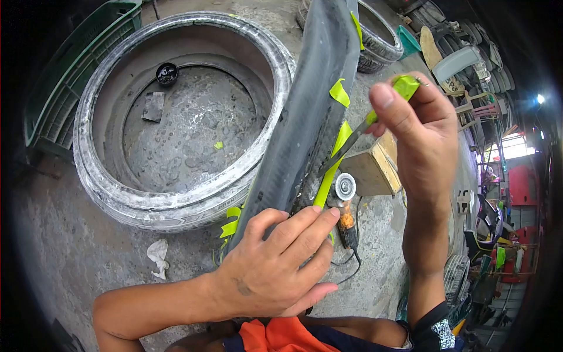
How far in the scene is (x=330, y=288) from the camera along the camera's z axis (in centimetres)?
17.2

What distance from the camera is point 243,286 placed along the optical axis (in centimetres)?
14.7

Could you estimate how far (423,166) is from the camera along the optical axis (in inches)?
4.18

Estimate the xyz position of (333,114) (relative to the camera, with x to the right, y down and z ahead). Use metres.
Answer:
(0.045, -0.070, 0.167)

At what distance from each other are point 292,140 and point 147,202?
256 mm

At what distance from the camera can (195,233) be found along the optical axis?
1.476 feet

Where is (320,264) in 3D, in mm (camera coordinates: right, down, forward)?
(31, 76, 157)

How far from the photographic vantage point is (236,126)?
522 millimetres

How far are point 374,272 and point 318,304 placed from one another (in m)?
0.309

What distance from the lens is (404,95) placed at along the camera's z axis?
9.7 cm

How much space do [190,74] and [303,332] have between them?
0.798 metres

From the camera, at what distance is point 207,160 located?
482 mm

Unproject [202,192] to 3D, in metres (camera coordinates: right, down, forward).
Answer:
(-0.142, 0.013, 0.275)

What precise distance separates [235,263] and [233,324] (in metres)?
0.416

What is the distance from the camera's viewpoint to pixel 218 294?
151 mm

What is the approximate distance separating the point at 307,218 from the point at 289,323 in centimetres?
31.2

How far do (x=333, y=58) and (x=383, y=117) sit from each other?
0.455 feet

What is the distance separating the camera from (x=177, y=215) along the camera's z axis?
0.251m
